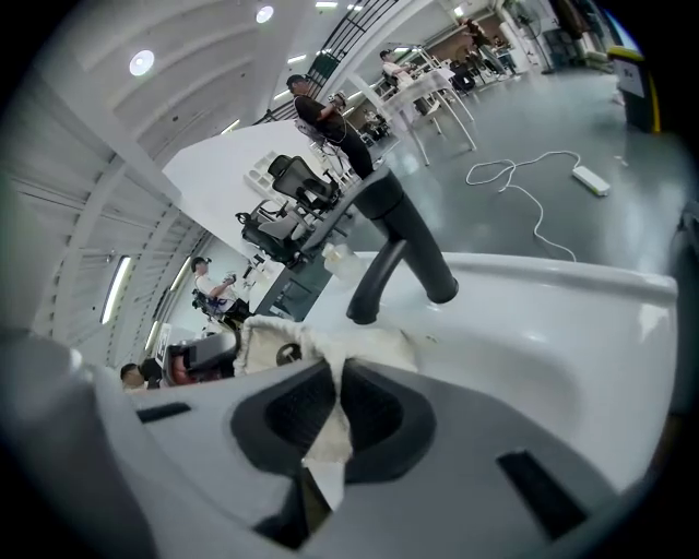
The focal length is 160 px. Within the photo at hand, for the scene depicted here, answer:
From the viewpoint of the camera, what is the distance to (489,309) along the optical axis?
5.91 inches

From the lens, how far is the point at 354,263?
1.120ft

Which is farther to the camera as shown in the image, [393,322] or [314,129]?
[314,129]

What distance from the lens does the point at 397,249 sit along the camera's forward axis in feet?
0.466

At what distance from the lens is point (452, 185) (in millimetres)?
974

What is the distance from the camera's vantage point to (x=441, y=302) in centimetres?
20.1

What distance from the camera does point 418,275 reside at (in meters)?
0.177

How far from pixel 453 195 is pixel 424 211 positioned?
231 millimetres

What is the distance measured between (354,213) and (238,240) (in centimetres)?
233.2

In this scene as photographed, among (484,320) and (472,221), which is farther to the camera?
(472,221)

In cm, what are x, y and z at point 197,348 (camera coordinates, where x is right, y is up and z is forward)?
(-17.1, -8.4, 15.3)

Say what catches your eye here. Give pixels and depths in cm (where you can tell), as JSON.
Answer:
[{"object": "handle", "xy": [328, 222], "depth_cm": 11.7}, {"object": "bag", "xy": [286, 342]}]

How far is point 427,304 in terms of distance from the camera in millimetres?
218

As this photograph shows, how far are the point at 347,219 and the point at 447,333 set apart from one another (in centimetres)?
209.6

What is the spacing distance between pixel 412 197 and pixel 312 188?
3.850ft

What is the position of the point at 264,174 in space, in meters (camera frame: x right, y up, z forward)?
(-1.671, 2.353, 3.154)

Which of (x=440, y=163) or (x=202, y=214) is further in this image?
(x=202, y=214)

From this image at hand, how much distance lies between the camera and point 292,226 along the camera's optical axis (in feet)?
4.959
